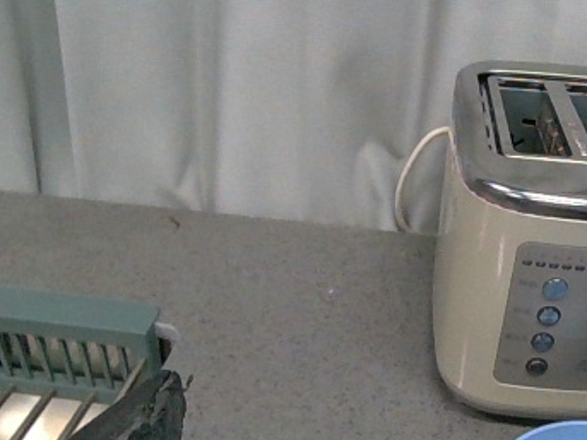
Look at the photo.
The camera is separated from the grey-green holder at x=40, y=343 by 53 cm.
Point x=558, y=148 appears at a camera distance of 44 cm.
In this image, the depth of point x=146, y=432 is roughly 9 cm.
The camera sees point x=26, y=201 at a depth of 73 cm.
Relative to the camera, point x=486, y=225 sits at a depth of 38 cm.
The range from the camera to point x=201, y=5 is 62 cm.
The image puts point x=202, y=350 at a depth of 53 cm.
